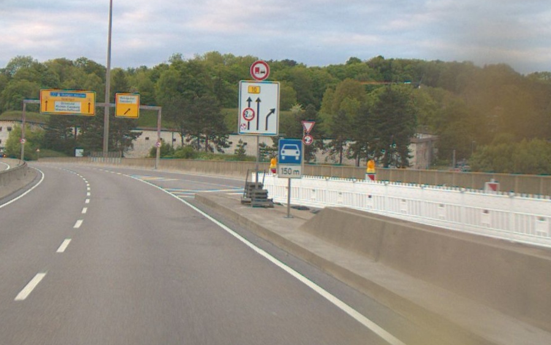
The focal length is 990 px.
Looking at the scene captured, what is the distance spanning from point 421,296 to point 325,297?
57.9 inches

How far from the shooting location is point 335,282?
1322cm

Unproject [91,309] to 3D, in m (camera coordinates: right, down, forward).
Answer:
(-1.97, 1.40, 10.53)

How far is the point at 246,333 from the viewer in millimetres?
9295

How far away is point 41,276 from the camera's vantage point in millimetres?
13630

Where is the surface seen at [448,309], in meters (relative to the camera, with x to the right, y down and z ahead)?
(1.61, 1.22, 9.49)

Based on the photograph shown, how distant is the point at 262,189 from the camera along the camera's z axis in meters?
30.4

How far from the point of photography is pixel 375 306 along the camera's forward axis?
1112 centimetres

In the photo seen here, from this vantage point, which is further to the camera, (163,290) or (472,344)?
(163,290)

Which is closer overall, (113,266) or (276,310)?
(276,310)

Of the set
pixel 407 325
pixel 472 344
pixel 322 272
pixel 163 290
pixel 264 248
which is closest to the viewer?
pixel 472 344

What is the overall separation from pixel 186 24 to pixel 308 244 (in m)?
14.7

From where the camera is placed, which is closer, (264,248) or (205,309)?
(205,309)

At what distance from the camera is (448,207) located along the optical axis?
80.0 ft

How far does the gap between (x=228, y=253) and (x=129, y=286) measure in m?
5.17

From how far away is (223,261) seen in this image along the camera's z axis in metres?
16.0

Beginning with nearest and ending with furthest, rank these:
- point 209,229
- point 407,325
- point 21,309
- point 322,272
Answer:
point 407,325 < point 21,309 < point 322,272 < point 209,229

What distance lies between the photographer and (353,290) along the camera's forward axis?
490 inches

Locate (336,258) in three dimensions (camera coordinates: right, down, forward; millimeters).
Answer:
(886, 1192, 14652)

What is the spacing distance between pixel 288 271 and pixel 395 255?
1.67 metres

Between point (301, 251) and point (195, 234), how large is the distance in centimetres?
553

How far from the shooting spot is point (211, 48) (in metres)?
30.4

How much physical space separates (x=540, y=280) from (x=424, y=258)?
3476 mm
